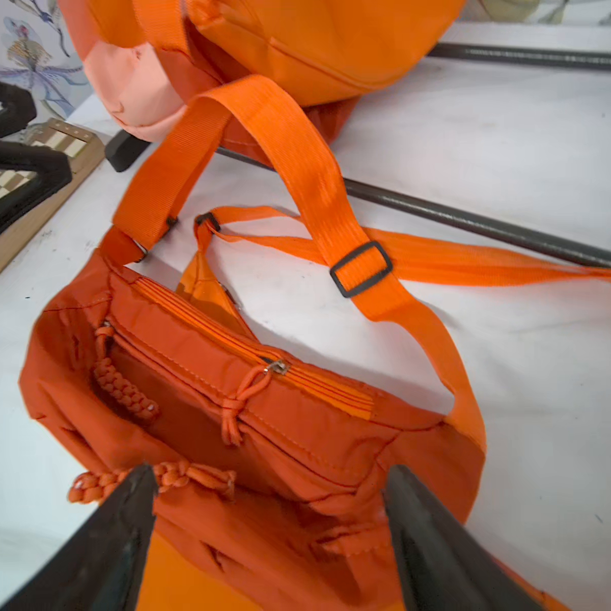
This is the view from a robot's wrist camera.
To line up the gripper with the strap at <410, 249>, which way, left or right, should the strap at <410, 249> be moved in the camera's view? -> left
If the gripper moved sideways into the strap at <410, 249>, which side of the gripper, right or left, would trail behind the contact, as the camera sees it? -> left
